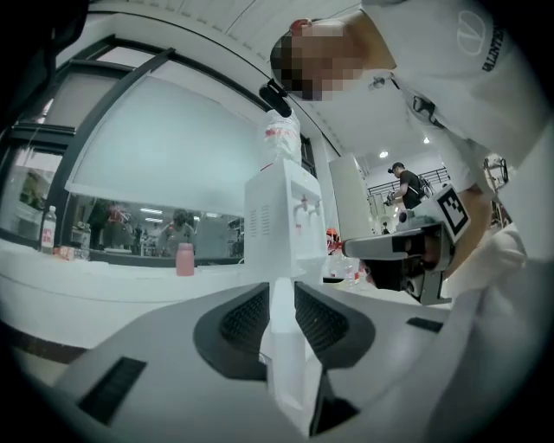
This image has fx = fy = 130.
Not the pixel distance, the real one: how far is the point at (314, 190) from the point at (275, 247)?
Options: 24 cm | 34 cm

34 cm

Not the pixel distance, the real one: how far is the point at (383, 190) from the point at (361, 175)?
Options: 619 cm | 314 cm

619 cm

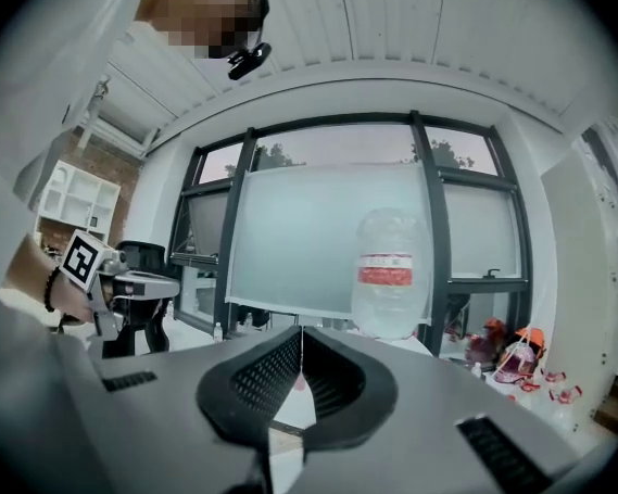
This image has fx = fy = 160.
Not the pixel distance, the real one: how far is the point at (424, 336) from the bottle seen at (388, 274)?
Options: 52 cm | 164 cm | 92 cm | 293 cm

92 cm

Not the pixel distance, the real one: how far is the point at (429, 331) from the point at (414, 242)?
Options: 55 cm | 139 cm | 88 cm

88 cm

